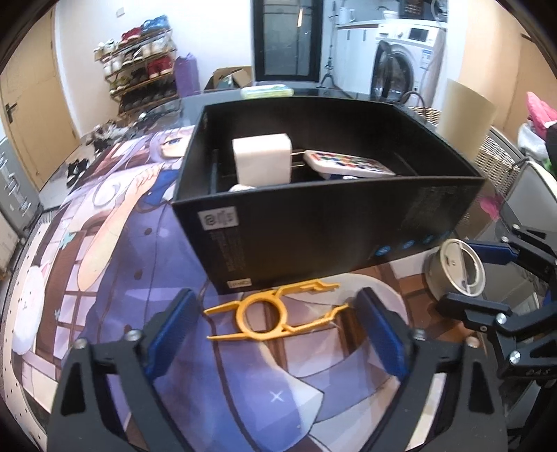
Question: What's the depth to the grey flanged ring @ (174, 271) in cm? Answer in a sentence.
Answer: The camera can't see the grey flanged ring from here.

Question: In this picture, how far from the camera is the black box @ (313, 222) in cm? Answer in a sentence.
Answer: The z-distance from the camera to the black box @ (313, 222) is 8.5 centimetres.

Question: i need the depth for point (316, 212)
In cm, please. Answer in a sentence.
Answer: The camera sees point (316, 212) at a depth of 8.0 centimetres.

